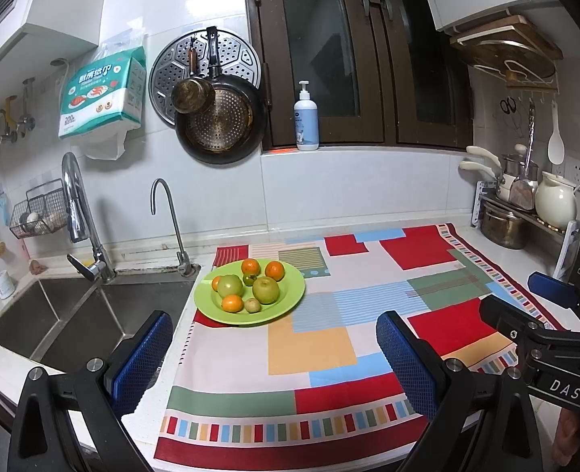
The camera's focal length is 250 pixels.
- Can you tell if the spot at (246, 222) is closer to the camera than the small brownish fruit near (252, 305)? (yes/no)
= no
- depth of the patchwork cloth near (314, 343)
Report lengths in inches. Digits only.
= 14.0
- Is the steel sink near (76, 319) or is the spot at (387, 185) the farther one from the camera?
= spot at (387, 185)
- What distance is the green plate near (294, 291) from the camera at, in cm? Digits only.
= 46.5
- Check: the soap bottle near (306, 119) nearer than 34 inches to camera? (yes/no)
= yes
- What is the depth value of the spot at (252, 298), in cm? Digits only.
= 42.6
